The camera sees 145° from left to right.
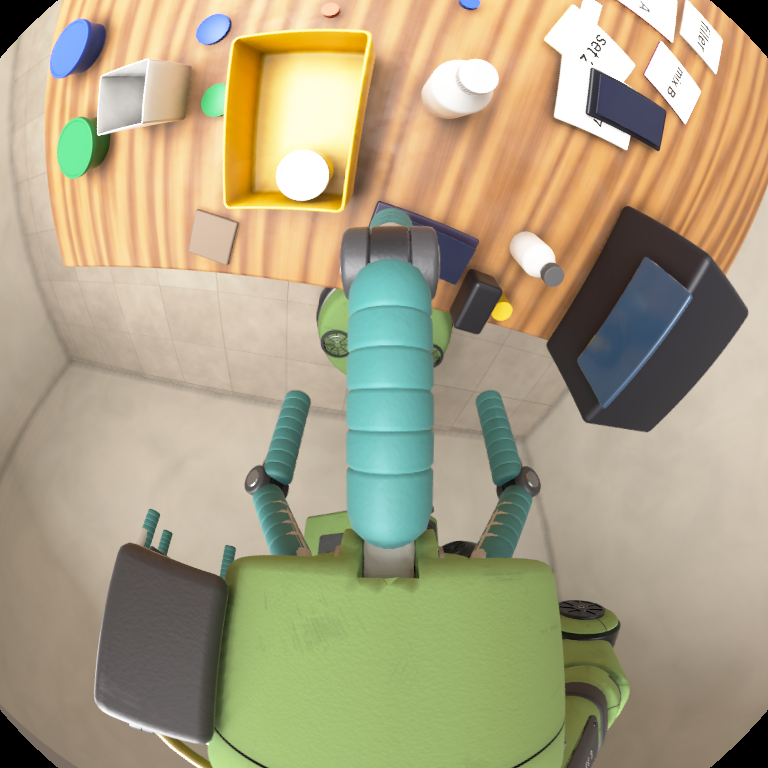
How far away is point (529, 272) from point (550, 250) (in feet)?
0.147

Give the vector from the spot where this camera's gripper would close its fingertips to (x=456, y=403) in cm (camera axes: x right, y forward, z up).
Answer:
(43.5, 166.9, -13.1)

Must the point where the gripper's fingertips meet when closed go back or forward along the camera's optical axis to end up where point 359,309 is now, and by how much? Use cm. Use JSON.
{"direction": "back", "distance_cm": 8.7}

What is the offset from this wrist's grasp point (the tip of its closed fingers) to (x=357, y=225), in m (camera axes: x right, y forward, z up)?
(-0.042, 0.263, 0.215)

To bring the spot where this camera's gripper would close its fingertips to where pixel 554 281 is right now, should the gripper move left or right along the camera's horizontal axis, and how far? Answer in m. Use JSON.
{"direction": "right", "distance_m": 0.215}

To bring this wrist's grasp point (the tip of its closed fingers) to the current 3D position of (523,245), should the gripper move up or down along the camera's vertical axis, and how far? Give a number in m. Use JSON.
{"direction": "up", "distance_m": 0.182}

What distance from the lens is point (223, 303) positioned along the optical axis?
1.301 m

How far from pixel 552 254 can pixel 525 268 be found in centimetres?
4.5

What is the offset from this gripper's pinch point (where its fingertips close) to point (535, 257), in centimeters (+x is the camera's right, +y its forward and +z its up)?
(19.7, 21.3, 15.5)

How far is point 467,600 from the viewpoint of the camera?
0.112ft

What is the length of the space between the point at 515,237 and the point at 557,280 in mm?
107

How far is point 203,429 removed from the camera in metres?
1.563

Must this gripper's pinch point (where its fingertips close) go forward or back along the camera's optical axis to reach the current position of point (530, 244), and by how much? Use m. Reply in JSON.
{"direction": "forward", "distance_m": 0.221}

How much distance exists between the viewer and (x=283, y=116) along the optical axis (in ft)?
0.883

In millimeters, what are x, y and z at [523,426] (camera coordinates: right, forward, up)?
(985, 1978, -300)

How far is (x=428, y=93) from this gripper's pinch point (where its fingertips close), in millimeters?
307

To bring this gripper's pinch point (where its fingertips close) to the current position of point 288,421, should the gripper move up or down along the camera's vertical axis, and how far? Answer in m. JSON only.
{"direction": "down", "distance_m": 0.030}

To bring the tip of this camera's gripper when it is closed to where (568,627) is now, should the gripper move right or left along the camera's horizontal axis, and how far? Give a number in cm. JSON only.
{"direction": "right", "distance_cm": 14.7}

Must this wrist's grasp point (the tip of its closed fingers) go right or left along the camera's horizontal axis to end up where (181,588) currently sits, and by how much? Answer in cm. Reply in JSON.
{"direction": "left", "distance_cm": 3.8}

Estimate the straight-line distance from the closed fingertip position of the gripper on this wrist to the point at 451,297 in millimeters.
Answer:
386
